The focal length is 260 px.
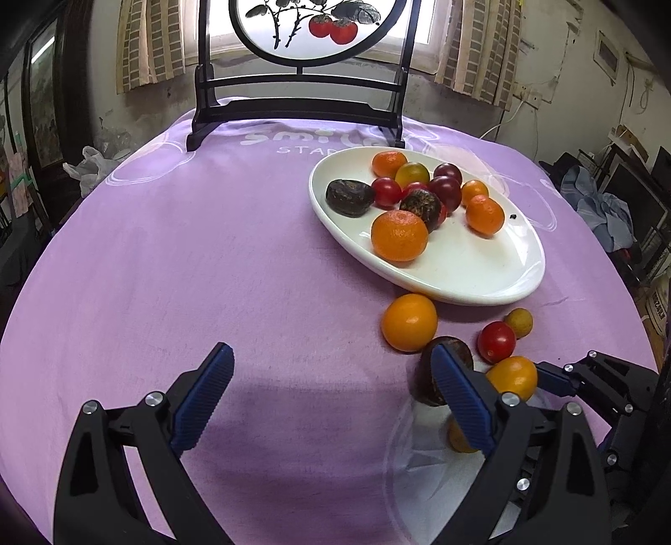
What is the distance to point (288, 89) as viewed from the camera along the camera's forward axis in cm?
82.5

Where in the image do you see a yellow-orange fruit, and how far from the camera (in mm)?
(512,376), 124 mm

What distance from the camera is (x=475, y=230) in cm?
25.3

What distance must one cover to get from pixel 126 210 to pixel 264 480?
0.298m

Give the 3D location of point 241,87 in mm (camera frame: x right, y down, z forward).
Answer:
(-367, -765, 795)

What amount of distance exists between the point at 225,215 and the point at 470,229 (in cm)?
25.7

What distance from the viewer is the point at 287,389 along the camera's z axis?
140 millimetres

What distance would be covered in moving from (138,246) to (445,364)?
0.259 metres

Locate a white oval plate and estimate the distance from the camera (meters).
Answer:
(482, 273), 0.210 meters

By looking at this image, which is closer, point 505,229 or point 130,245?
point 130,245

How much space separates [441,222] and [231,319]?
206mm

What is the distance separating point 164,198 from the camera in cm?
24.1

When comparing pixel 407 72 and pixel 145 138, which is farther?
pixel 145 138

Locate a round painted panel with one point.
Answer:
(297,40)

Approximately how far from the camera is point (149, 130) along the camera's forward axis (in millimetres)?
836

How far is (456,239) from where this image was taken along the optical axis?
23.7 centimetres

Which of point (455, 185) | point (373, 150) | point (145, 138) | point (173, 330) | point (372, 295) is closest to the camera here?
point (173, 330)

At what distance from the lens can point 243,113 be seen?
0.374 m

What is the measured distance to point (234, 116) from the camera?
0.375 metres

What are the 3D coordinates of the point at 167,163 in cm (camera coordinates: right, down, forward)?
(-24.1, -16.6, 29.8)
